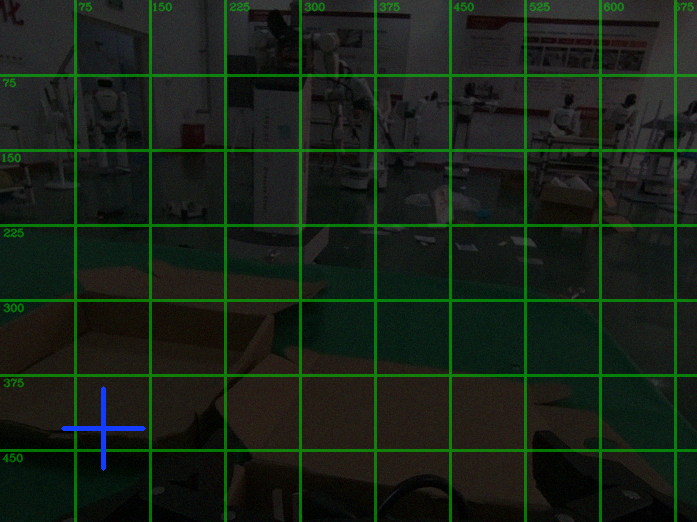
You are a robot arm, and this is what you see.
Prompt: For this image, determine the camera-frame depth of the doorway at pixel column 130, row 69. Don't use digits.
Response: Twenty feet

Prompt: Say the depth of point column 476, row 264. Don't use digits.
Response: Eleven feet

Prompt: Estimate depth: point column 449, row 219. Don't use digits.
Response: Fourteen feet

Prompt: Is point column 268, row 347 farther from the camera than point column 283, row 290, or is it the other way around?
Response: Point column 283, row 290

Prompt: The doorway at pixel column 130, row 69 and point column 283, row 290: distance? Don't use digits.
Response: Twenty-two feet

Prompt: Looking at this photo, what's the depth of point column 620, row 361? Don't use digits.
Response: Two feet

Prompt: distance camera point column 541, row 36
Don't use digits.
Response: Twenty feet

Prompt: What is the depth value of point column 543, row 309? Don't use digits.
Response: Two feet

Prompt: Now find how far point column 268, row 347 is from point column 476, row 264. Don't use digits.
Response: Ten feet

